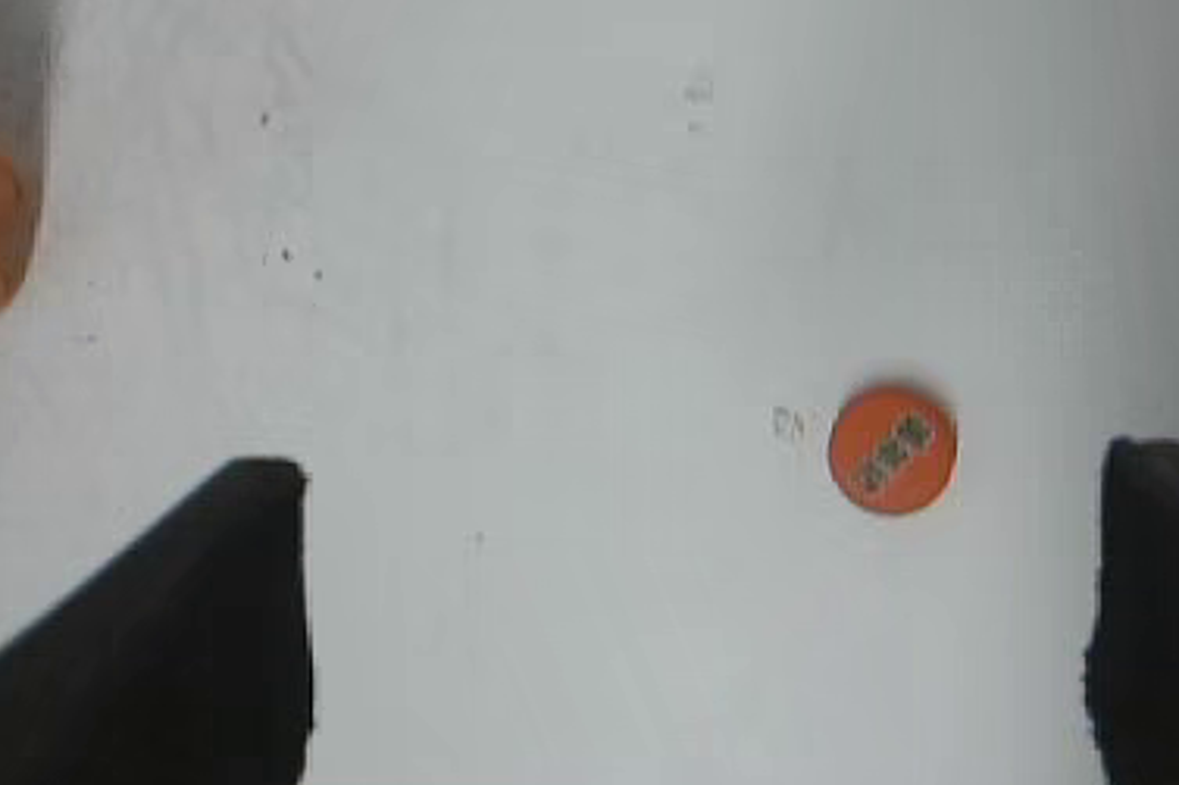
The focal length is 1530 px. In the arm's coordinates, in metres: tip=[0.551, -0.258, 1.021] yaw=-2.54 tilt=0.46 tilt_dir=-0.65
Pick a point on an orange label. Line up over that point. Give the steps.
Orange label: pixel (895, 433)
Where the gripper would land: (846, 369)
Offset right in the image ~ 0.012 m
Offset up in the image ~ -0.013 m
Image right, in the arm's axes = (cos(yaw), sin(yaw)) = (cos(-2.54), sin(-2.54)) = (-0.824, -0.566)
Image up, in the arm's axes = (-sin(yaw), cos(yaw)) = (0.566, -0.824)
Move = offset right * image right + offset up * image up = 0.012 * (-0.824, -0.566) + (-0.013) * (0.566, -0.824) = (-0.017, 0.004) m
Goal = tip + move = (0.551, -0.258) + (-0.017, 0.004) = (0.534, -0.254) m
Length of the move = sqrt((-0.017)**2 + 0.004**2) = 0.017 m
Lined up already (within 0.02 m)? 0.017 < 0.02, so yes
